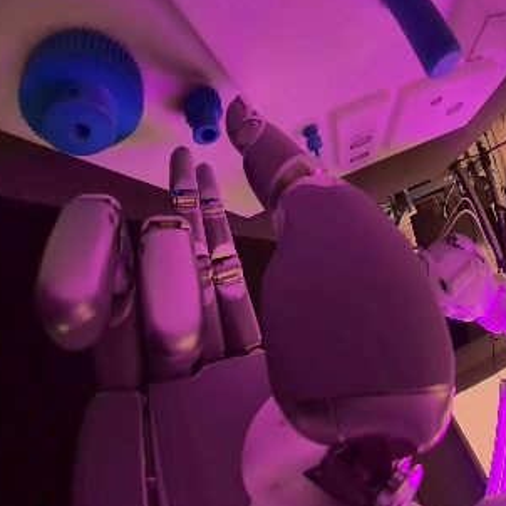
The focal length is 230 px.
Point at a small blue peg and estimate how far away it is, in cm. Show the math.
Location: (203, 114)
Edge pixels: (202, 86), (202, 144)
Span in pixels = 144 - 86 = 58 px
True span ≈ 2.8 cm
Depth = focal length · true span / span in pixels = 230 · 2.8 / 58 = 11.1 cm
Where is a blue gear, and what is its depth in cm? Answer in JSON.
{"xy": [81, 91], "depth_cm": 7.0}
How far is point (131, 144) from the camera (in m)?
0.14
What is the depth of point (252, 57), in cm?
10.5
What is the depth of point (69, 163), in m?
0.13
